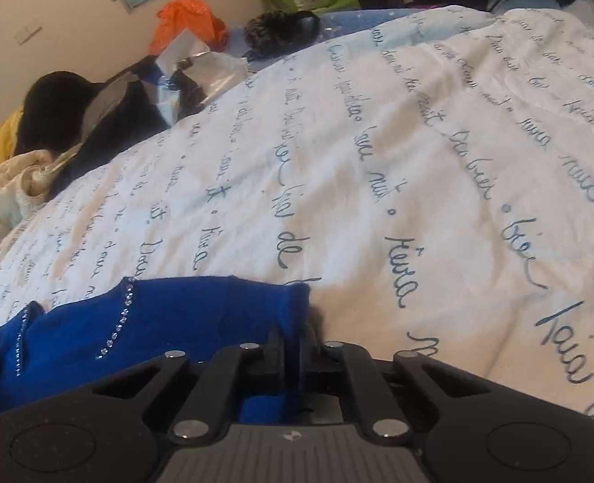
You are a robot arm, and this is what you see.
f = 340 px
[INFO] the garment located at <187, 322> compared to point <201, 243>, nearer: the garment located at <187, 322>
